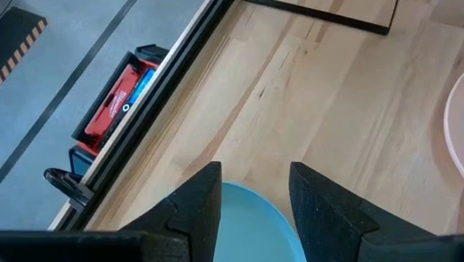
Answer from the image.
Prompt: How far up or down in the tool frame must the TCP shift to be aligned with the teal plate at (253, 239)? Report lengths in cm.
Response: Down: 14.3 centimeters.

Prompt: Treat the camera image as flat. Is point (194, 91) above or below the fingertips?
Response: Above.

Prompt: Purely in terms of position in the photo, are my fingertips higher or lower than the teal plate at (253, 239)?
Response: Higher.

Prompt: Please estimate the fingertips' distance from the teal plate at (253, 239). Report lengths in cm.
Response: 19.2 centimeters.

